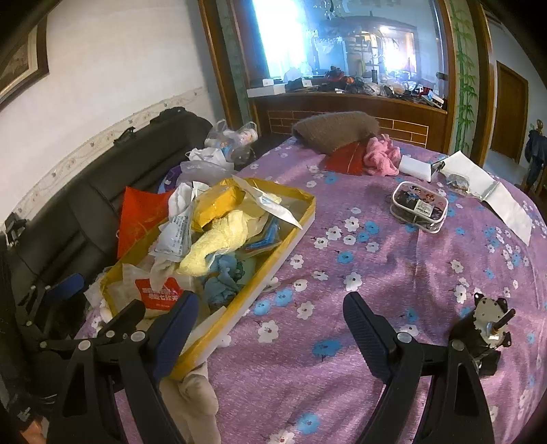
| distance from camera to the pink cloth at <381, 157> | 385 millimeters. |
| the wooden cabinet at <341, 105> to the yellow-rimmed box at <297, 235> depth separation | 640 millimeters. |
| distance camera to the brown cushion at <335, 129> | 459 millimeters. |
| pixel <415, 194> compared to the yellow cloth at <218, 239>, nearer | The yellow cloth at <218, 239>. |
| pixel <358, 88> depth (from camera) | 830 millimeters. |
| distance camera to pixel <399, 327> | 178 millimeters. |
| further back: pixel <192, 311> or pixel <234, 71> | Pixel <234, 71>. |
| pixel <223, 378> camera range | 173 millimeters. |
